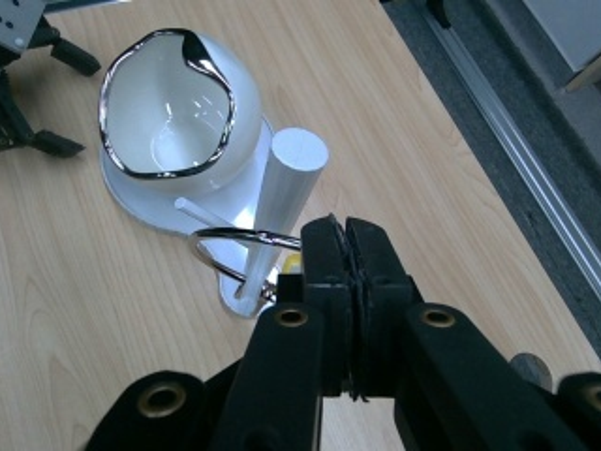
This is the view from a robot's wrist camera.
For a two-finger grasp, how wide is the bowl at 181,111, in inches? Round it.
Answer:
Roughly 5 inches.
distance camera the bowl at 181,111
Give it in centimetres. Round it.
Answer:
I'd say 38 centimetres.
